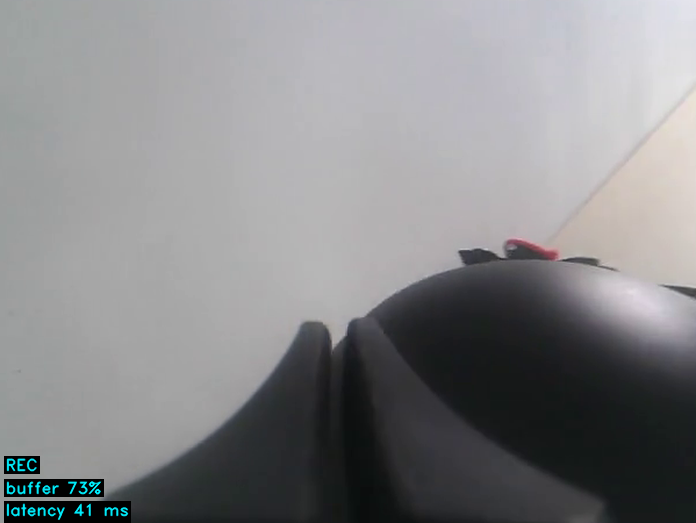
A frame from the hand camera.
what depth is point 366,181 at 66.7 cm.
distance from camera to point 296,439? 7.2 cm.
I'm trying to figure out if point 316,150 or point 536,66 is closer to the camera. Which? Point 316,150.
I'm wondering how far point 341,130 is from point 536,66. 42.7 cm.
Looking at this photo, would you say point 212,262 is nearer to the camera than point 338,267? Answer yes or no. Yes.
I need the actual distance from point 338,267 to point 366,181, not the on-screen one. 10.6 cm.
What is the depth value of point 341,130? 62.3 cm.
